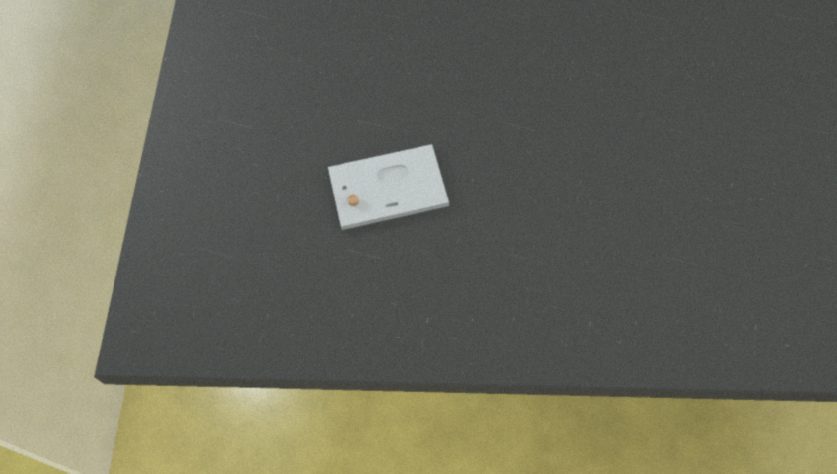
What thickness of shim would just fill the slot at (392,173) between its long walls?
18 mm
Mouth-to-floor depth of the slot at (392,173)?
3 mm
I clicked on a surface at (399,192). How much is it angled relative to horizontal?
0°
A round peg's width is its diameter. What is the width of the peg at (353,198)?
12 mm
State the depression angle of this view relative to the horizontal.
64°
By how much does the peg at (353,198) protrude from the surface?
7 mm
